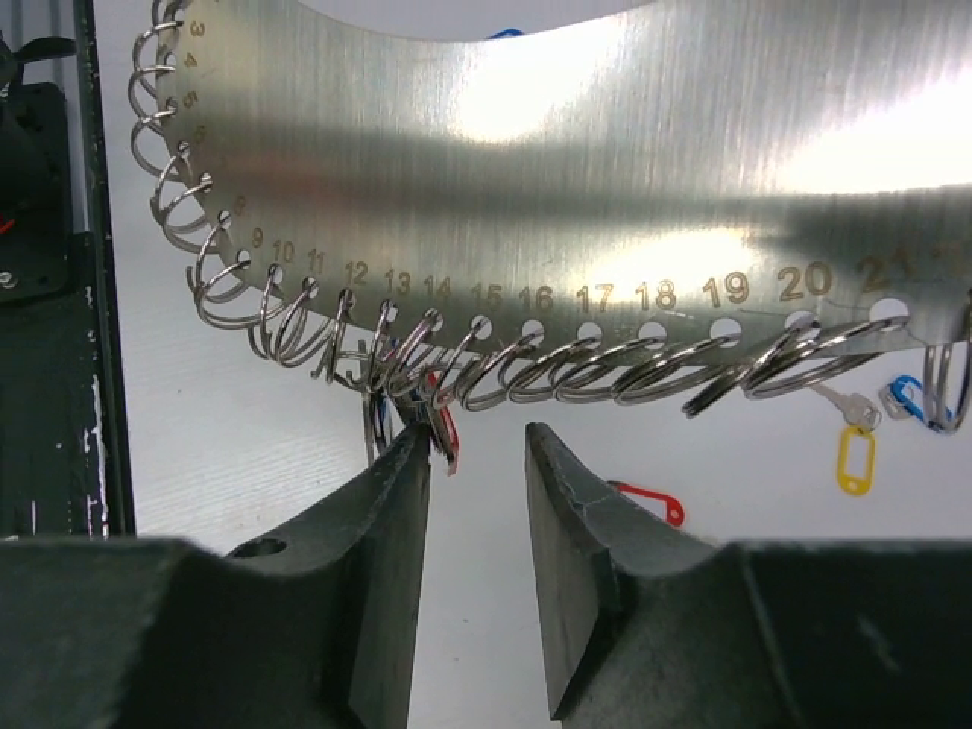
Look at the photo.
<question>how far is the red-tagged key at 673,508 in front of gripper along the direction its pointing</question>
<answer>The red-tagged key at 673,508 is 8.4 cm ahead.</answer>
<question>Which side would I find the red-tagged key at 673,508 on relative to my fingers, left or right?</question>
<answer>My answer: right.</answer>
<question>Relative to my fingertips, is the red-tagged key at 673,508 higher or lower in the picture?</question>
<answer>In the picture, the red-tagged key at 673,508 appears lower than the fingertips.</answer>
